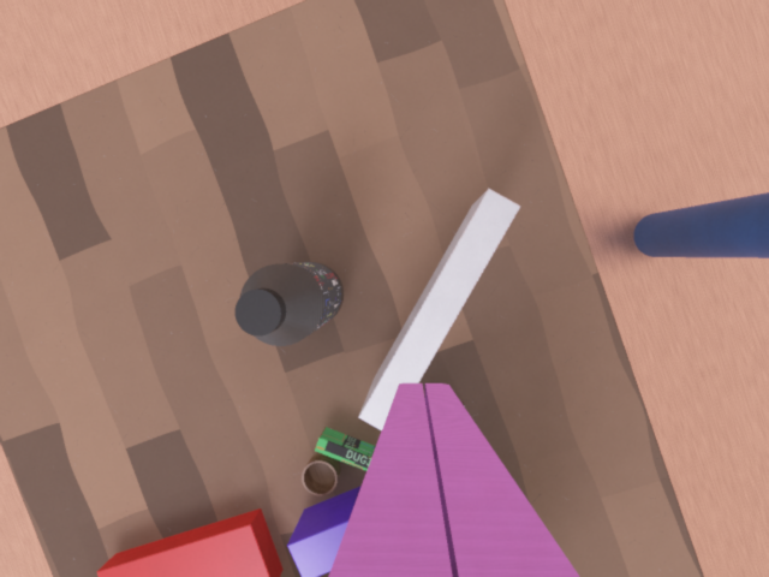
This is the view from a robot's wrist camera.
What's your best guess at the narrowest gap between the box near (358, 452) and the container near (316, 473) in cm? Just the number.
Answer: 1.0
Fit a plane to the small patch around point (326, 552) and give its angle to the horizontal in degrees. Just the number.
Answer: 0
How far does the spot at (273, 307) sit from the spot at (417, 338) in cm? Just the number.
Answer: 10.3
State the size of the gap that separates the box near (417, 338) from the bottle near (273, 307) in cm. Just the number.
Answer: 6.0
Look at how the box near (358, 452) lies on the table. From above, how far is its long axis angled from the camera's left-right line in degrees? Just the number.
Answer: 20
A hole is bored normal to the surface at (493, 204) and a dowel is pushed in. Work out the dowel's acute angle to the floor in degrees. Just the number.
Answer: 90
